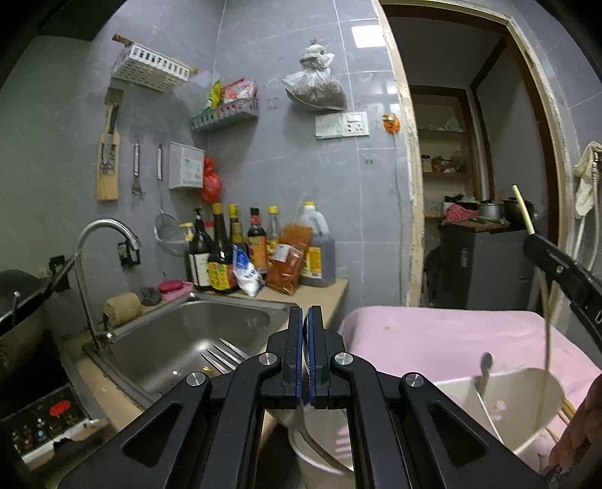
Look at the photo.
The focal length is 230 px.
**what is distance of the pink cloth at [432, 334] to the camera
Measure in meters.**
0.354 m

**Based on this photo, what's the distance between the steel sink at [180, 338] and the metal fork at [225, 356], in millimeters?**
136 mm

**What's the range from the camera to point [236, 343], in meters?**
0.591 m

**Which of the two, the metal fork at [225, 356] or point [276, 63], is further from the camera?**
point [276, 63]

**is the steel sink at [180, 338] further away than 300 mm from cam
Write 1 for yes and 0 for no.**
1

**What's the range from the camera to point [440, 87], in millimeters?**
1365 mm

